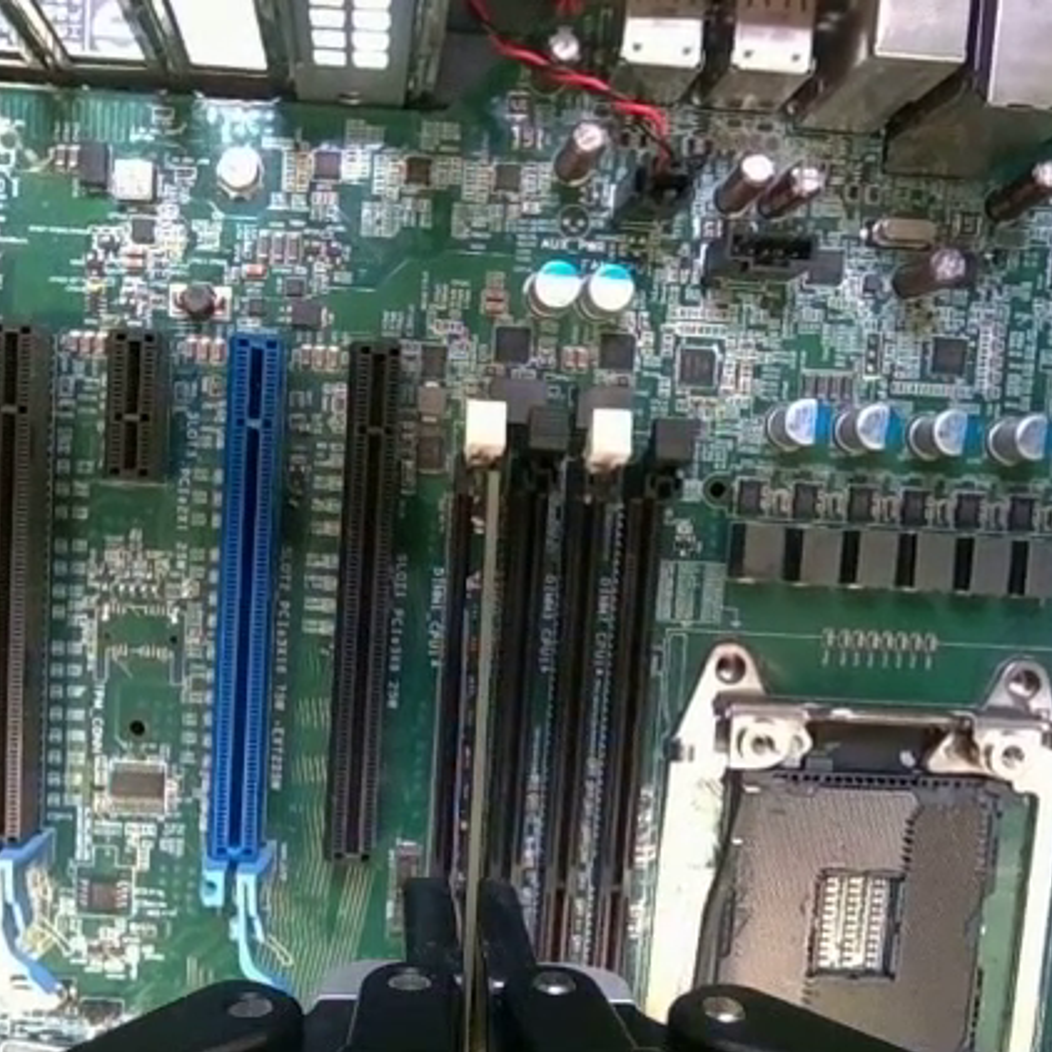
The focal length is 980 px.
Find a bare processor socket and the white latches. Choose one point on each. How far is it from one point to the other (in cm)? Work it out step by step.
Bare processor socket: at (858, 871), depth ~ 18.3 cm
White latches: at (487, 430), depth ~ 15.9 cm
Gap in the image plane ~ 10.6 cm
Depth gap = 18.3 - 15.9 = 2.4 cm
Total distance = sqrt(gap in the image plane**2 + depth gap**2) = sqrt(10.6**2 + 2.4**2) = 10.9 cm
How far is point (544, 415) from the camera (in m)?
0.159
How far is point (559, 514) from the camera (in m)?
0.176
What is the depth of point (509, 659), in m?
0.178
